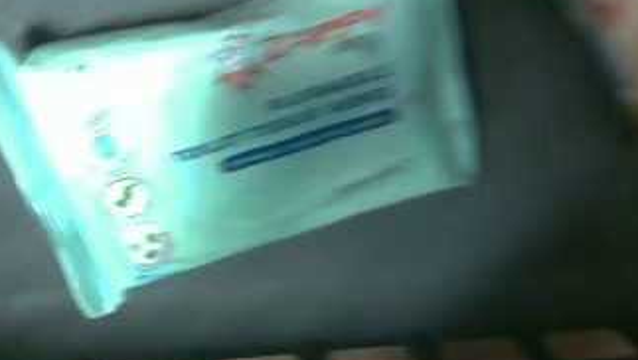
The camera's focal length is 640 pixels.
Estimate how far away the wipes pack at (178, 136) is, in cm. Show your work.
True size ~ 13.1 cm
Endpoints: (20, 187), (458, 47)
Size in the image = sqrt((458 - 20)**2 + (187 - 47)**2) = 460 px
Distance = focal length * true size / size in the image = 640 * 13.1 / 460 = 18.2 cm
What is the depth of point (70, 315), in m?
0.207
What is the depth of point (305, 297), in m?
0.210
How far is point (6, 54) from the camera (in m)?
0.170
